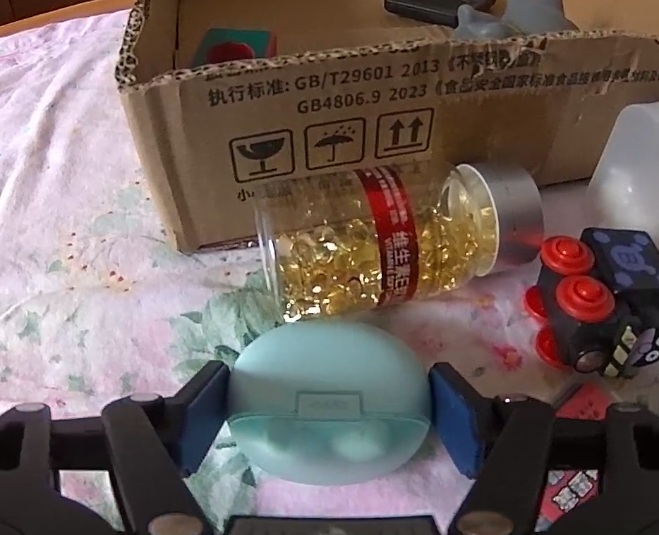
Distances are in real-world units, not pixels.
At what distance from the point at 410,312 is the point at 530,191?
2.28 inches

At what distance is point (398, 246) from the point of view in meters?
0.151

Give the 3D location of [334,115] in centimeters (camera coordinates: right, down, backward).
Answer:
(0.1, -4.7, -15.8)

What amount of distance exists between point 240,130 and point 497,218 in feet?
0.276

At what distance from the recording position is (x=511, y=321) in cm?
17.8

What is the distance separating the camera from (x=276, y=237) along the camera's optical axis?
0.489 ft

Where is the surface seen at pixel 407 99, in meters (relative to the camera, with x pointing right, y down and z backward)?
(0.025, -0.053, -0.160)

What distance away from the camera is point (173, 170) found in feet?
0.521

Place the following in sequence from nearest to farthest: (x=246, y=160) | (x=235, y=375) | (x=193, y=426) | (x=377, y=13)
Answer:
(x=193, y=426) → (x=235, y=375) → (x=246, y=160) → (x=377, y=13)

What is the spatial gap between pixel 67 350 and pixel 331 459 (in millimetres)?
102

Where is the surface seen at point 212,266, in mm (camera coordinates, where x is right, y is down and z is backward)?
(-43, 0, -190)

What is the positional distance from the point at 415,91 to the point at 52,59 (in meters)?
0.259

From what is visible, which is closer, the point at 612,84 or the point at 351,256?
the point at 351,256

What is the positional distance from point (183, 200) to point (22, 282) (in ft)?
0.262

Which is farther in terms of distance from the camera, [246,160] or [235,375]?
[246,160]

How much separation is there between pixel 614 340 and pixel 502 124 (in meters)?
0.085

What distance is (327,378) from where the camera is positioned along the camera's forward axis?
132mm

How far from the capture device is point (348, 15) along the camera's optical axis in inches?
11.33

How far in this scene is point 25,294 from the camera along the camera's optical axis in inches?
7.10

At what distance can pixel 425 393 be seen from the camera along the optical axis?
0.436 ft

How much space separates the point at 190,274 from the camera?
0.616ft

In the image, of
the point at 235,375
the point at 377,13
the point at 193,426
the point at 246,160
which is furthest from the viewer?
the point at 377,13

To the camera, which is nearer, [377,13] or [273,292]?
[273,292]
